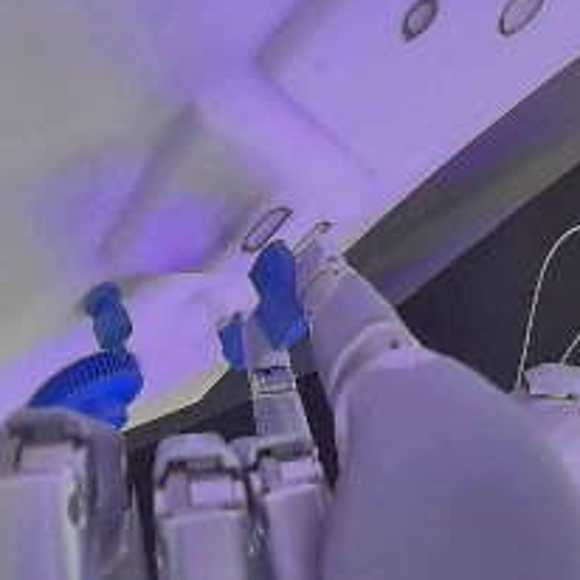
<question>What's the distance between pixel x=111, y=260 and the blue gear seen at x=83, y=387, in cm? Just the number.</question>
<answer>6.1</answer>
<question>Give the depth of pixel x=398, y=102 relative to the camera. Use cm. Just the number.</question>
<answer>13.6</answer>
